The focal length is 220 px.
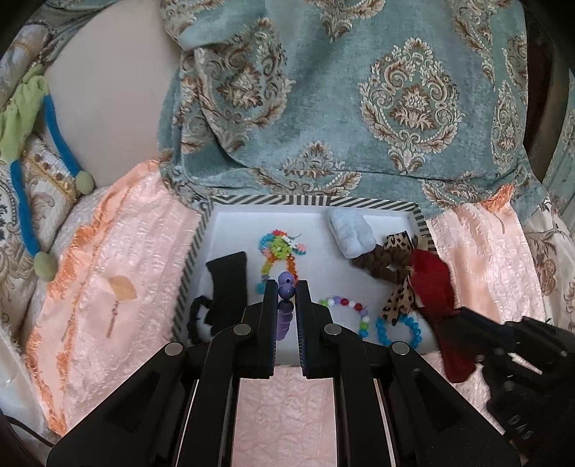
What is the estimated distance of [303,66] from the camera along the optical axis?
0.867 ft

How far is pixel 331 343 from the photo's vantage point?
7.3cm

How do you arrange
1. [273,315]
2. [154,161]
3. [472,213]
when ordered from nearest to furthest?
[273,315] → [472,213] → [154,161]

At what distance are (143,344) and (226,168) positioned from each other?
31.8cm

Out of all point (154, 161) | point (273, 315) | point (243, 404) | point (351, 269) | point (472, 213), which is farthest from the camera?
point (154, 161)

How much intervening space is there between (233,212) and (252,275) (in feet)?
0.379

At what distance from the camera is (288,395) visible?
190mm

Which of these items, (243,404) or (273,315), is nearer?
(273,315)

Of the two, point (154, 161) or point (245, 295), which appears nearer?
point (245, 295)

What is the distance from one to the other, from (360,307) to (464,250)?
0.213 m

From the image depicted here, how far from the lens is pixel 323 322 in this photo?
86 millimetres

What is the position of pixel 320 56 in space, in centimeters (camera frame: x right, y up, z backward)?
(5.5, 27.9, -26.0)

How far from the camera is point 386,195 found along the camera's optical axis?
36.1 cm

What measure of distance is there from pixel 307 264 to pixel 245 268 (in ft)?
0.263

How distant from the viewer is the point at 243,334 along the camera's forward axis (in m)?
0.076

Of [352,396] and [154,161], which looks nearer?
[352,396]

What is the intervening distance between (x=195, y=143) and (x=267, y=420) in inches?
16.01

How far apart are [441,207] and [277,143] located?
31.7 cm

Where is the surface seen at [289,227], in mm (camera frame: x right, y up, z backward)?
(7, 11, -323)

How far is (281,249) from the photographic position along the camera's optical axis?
0.291 m

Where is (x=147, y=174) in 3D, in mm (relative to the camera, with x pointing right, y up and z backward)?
(-300, 133, -404)

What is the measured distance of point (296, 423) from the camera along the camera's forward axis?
16.9 cm

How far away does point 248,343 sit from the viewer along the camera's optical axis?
0.075 m
